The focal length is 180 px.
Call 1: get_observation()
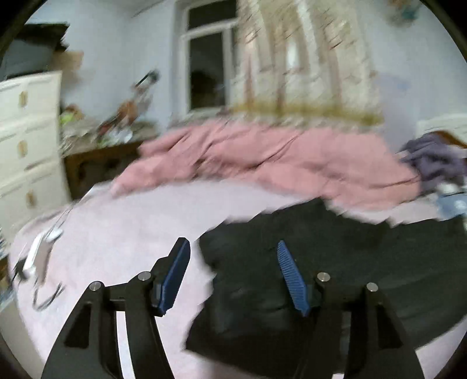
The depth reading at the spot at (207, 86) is 146.4 cm.
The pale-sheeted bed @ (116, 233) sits 39.4 cm from the camera.
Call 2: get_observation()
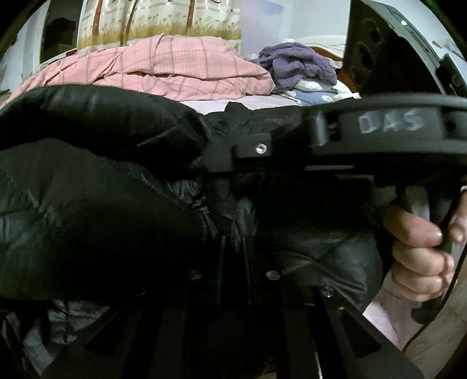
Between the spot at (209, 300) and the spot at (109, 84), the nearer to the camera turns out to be the spot at (209, 300).
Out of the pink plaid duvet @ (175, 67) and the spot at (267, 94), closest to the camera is the pink plaid duvet @ (175, 67).
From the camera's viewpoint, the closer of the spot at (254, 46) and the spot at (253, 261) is the spot at (253, 261).
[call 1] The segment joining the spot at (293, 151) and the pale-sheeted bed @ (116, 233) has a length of 65.4 cm.
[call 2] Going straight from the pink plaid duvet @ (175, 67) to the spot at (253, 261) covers 63.0 cm.
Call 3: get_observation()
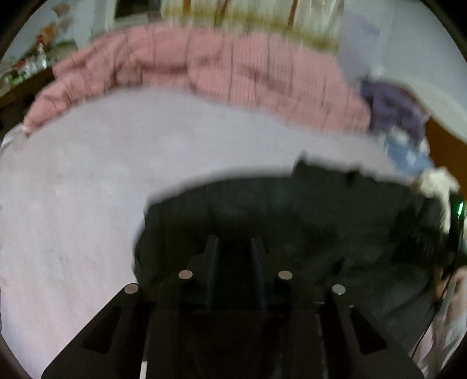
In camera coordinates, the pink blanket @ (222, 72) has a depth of 46.7 cm.
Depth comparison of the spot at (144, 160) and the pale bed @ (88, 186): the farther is the spot at (144, 160).
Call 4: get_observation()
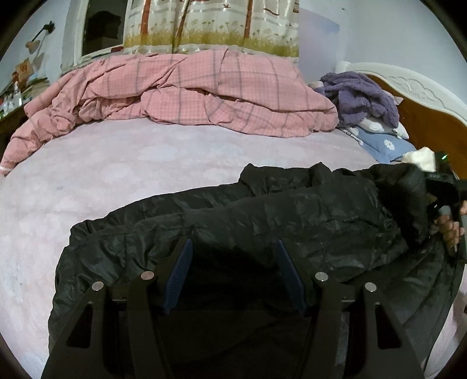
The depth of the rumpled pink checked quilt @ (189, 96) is 47.0 cm.
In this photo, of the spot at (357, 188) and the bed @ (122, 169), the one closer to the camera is the spot at (357, 188).
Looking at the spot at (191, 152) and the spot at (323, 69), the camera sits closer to the spot at (191, 152).
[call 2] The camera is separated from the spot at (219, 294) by 6.4 cm.
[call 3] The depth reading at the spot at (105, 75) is 42.9 cm.
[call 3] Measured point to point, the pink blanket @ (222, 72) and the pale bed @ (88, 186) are 48.6 cm apart.
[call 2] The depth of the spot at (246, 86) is 60.3 cm.
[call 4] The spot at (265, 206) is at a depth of 20.5 cm.
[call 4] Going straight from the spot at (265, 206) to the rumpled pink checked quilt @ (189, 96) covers 43.9 cm.
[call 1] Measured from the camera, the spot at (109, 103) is 132.4 cm away.
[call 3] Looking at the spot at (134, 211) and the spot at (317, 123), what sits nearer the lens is the spot at (134, 211).
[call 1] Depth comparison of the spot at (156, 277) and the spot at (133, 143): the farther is the spot at (133, 143).
